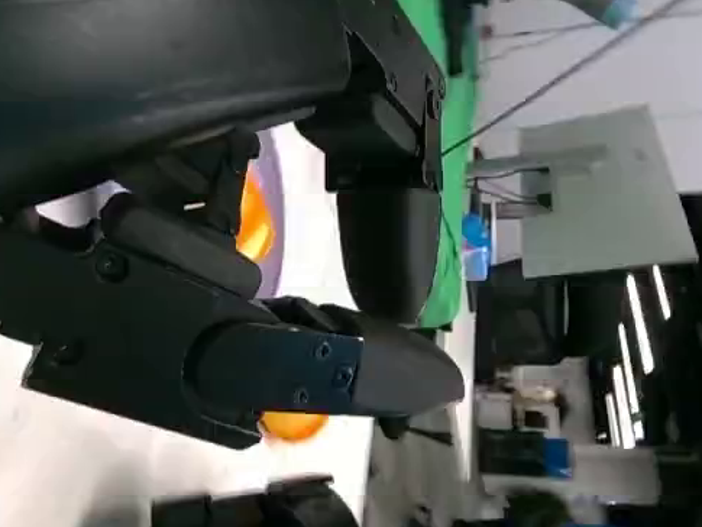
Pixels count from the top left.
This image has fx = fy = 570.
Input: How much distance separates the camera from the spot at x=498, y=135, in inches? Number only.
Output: 80.4
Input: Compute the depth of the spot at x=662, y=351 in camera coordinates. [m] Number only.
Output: 4.468
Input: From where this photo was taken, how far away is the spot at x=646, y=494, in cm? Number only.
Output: 407.3
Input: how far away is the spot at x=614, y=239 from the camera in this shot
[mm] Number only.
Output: 1192
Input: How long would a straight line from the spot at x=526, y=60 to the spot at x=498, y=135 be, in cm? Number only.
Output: 31.3
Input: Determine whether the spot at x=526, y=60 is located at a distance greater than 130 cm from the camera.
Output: yes
